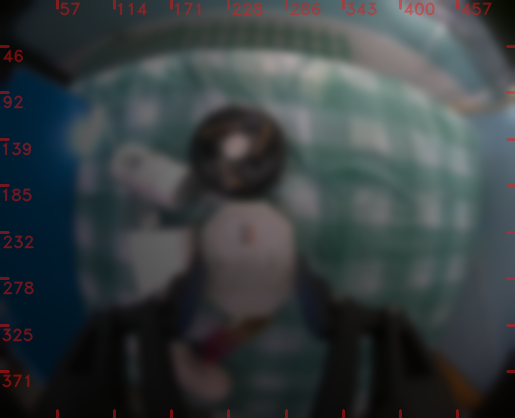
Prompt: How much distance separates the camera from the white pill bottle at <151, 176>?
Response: roughly 110 millimeters

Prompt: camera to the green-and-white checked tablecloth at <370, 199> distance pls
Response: roughly 131 millimeters

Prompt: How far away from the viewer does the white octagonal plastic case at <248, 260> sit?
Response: roughly 112 millimeters

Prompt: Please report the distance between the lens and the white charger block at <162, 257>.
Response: roughly 114 millimeters

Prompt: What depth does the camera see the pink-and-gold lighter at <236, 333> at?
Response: roughly 130 millimeters

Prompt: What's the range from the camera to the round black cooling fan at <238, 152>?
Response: roughly 109 millimeters

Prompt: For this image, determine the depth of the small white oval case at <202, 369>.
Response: roughly 122 millimeters

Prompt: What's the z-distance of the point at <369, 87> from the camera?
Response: roughly 127 millimeters

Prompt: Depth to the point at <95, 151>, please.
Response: roughly 143 millimeters

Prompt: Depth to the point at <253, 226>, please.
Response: roughly 115 millimeters

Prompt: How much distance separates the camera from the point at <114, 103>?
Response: roughly 140 millimeters

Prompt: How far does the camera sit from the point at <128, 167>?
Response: roughly 109 millimeters

